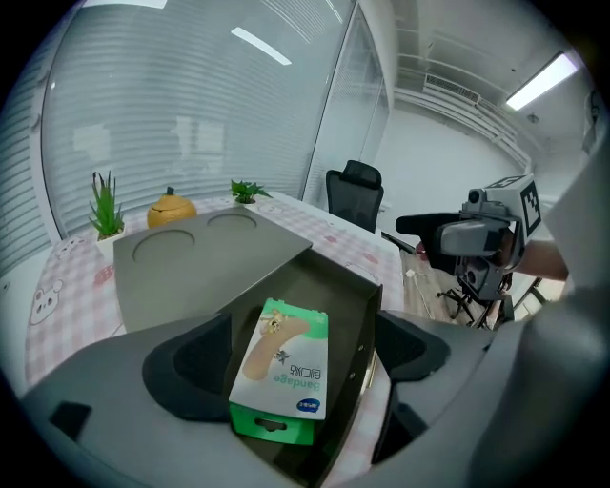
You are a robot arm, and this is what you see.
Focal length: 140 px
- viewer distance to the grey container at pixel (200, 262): 13.7 centimetres.
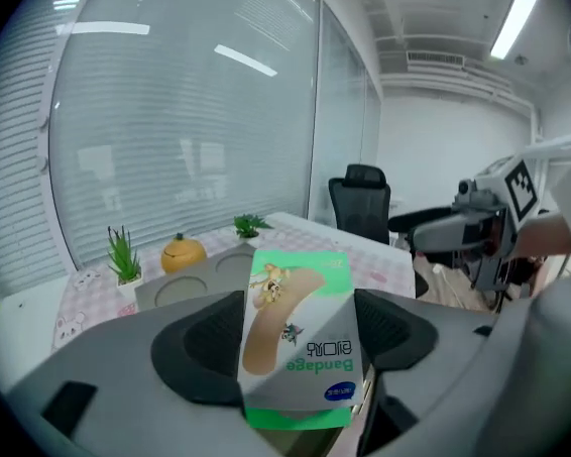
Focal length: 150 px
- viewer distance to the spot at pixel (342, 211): 102.7 centimetres.
